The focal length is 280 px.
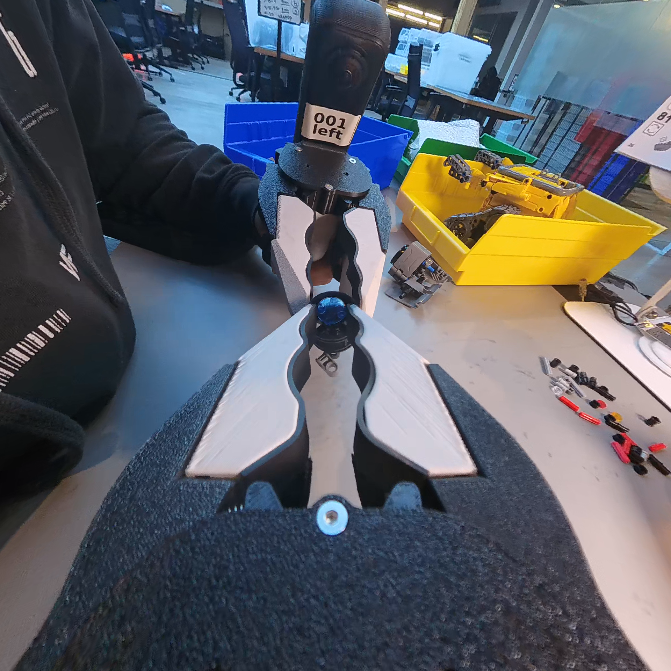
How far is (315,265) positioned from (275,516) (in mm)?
219

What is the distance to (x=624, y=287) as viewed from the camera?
473 millimetres

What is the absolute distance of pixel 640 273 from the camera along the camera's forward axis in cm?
238.4

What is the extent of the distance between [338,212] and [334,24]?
99 mm

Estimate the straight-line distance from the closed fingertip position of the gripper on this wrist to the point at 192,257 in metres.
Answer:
0.23

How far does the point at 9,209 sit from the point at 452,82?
450.2 cm

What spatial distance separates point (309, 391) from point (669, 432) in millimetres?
335

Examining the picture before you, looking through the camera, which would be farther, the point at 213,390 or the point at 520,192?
the point at 520,192

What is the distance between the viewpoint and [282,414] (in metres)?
0.08

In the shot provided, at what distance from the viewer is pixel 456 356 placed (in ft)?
0.93

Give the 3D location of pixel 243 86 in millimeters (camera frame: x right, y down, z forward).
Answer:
(-1057, -2870, 3245)

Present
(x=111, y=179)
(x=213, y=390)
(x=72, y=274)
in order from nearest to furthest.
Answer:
1. (x=213, y=390)
2. (x=72, y=274)
3. (x=111, y=179)

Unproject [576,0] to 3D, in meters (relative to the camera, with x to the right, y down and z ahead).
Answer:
(3.301, -4.601, 3.862)

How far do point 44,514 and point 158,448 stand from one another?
146mm

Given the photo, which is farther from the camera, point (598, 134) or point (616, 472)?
point (598, 134)

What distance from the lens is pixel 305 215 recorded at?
0.19 m

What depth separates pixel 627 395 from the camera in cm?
28.7

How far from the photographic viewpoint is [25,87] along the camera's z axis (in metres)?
0.16

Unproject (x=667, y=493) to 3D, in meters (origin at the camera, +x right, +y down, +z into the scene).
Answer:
(0.256, 0.122, 0.217)

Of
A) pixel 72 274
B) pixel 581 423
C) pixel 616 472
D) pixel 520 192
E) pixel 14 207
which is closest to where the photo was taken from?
pixel 14 207

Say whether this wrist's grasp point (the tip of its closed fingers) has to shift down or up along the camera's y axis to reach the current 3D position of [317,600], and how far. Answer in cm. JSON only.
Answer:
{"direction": "down", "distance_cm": 5.4}

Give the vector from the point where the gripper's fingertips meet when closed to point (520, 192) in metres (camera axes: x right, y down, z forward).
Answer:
(0.239, -0.171, 0.211)

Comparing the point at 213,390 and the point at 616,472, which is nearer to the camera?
the point at 213,390

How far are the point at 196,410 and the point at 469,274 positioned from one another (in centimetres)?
36.8

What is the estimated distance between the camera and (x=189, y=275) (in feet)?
0.97

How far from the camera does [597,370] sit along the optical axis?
12.03 inches

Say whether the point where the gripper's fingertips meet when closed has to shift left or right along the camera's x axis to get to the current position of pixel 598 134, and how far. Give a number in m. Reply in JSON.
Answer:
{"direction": "right", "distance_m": 3.463}
